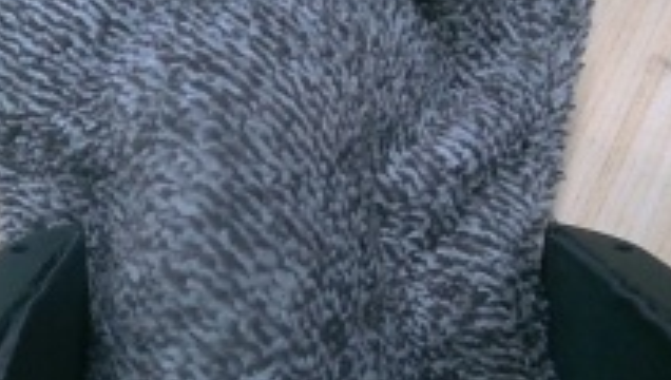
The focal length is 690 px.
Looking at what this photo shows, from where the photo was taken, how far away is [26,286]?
0.246 ft

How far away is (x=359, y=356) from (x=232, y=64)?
0.045 meters

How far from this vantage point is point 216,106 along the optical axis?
0.096m

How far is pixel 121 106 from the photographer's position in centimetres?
10.0

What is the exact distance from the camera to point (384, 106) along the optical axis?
0.344ft

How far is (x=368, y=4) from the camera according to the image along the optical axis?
111 millimetres

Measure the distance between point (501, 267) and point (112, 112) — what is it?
0.061m

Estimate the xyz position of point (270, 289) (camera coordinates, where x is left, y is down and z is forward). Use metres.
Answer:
(0.008, 0.013, 0.086)

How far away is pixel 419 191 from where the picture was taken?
10.2 centimetres

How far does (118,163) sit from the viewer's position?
0.320 ft

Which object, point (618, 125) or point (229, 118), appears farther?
point (618, 125)

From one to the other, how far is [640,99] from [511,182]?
0.192 feet

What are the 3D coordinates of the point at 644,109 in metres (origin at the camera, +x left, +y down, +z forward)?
(-0.063, -0.016, 0.151)

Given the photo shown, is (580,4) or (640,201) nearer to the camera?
(580,4)

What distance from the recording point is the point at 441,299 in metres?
0.098

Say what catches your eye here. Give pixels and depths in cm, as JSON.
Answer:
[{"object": "cloth", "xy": [273, 210], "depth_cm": 9.1}]

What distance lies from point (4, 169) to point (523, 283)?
0.261ft

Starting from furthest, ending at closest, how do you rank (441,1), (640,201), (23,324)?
1. (640,201)
2. (441,1)
3. (23,324)
